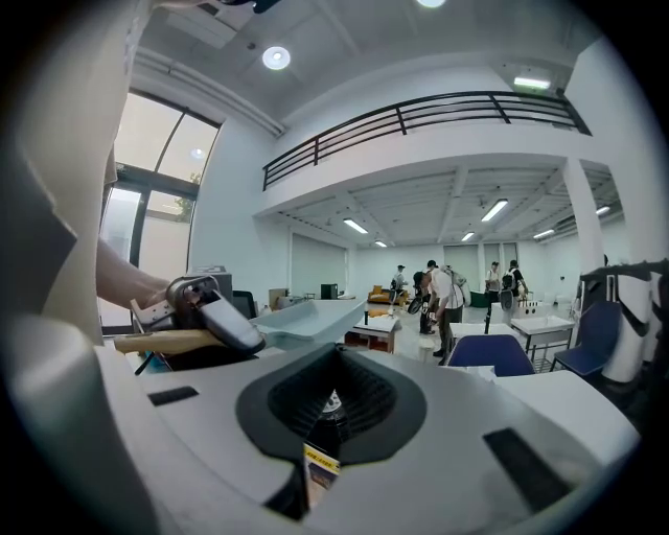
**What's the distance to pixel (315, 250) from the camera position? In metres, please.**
5.24 m.

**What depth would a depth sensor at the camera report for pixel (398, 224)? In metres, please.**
4.47 m.

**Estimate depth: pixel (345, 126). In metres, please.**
2.34 m.

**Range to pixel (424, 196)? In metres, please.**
2.83 m.

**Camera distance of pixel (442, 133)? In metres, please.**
1.37 m.

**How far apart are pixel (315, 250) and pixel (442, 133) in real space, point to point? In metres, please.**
4.51 m.

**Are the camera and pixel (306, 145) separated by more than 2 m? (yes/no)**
Yes.

